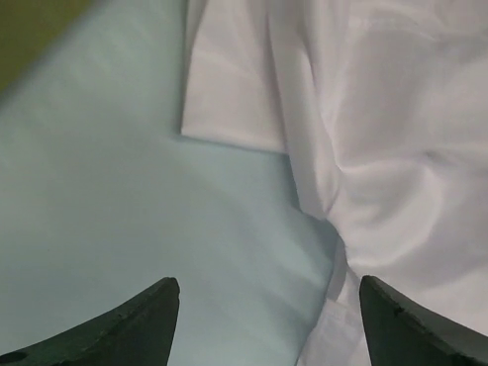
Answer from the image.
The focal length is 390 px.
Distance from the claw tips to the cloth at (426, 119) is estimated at 20.2 centimetres.
